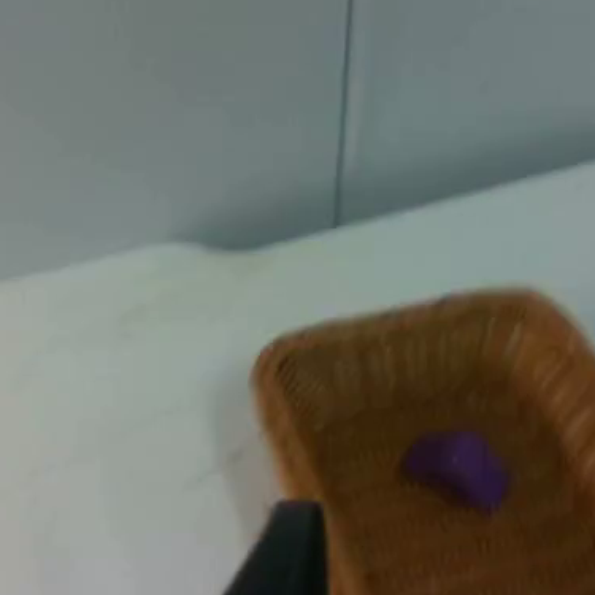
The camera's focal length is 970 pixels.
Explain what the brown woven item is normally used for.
It is normally used for holding, storing or carrying small items.

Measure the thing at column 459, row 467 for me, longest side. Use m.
0.057 m.

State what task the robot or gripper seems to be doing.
It seems to be picking up an item from a container or placing one into it.

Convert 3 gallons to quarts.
12 quarts

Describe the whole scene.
A brown woven basket sits on a white surface with a small purple object inside it. Behind the surface is a plain grey panel with a dark vertical seam. A dark shape, probably part of the gripper, pokes in at the bottom edge.

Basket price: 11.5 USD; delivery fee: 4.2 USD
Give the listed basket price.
11.5 USD

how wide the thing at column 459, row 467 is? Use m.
0.038 m.

